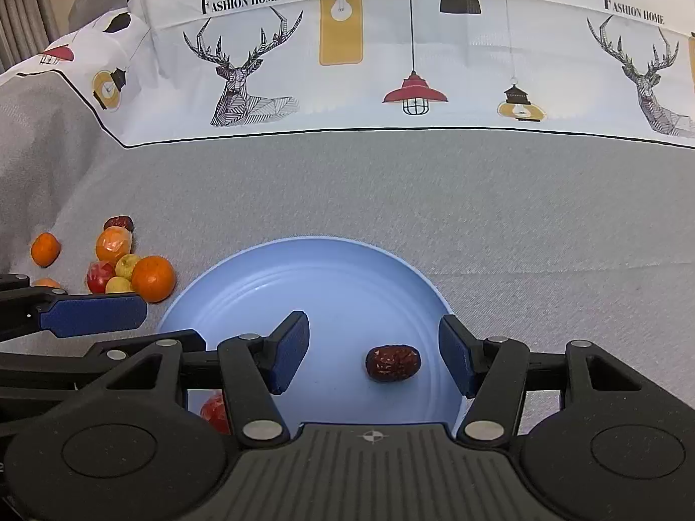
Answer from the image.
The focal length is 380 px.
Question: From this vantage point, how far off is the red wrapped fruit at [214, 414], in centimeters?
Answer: 16.2

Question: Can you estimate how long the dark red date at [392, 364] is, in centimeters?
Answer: 3.5

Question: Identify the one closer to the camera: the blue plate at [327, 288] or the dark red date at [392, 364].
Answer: dark red date

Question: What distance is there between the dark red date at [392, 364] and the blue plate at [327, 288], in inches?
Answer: 3.1

